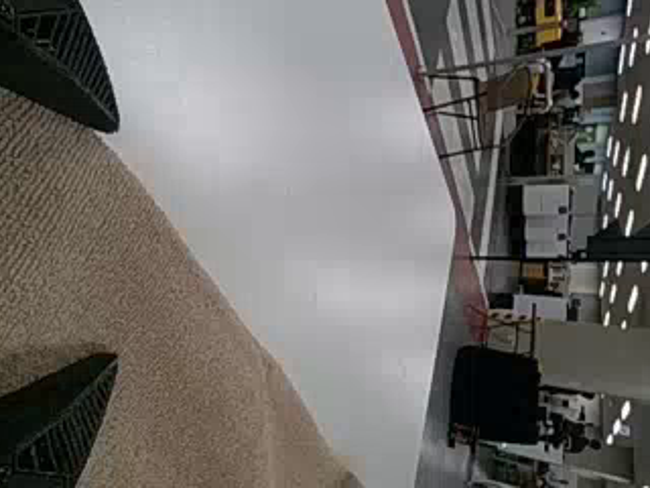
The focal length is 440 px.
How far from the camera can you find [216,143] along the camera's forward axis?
0.24m

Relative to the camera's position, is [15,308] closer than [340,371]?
Yes

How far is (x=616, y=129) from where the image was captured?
7.32m

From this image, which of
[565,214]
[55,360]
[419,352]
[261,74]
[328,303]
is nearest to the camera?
[55,360]

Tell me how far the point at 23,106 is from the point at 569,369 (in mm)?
6443

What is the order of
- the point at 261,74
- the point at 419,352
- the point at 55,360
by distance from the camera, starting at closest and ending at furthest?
1. the point at 55,360
2. the point at 261,74
3. the point at 419,352

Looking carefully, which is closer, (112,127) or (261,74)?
(112,127)

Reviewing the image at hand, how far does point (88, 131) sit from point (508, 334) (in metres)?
5.95

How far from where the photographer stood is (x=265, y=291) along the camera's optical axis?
0.951 feet

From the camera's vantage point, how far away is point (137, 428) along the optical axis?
7.55 inches

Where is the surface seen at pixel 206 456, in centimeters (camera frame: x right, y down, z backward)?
(-6.3, 11.2, -22.8)

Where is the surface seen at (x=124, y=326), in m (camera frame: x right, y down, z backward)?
(-0.087, 0.036, -0.184)

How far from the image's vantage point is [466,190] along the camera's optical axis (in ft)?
16.23

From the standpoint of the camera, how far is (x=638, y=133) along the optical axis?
7.25 meters

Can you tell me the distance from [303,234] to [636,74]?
8.88m

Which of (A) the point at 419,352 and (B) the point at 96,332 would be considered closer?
(B) the point at 96,332

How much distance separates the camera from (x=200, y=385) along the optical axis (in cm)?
22.2

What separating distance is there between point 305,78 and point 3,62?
0.23 meters

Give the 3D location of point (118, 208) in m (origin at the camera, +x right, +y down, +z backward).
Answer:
(-0.087, -0.015, -0.179)

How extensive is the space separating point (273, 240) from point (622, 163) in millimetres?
8648

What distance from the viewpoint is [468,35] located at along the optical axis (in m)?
4.78

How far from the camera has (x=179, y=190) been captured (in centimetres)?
22.0

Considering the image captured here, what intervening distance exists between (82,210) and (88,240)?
12 millimetres
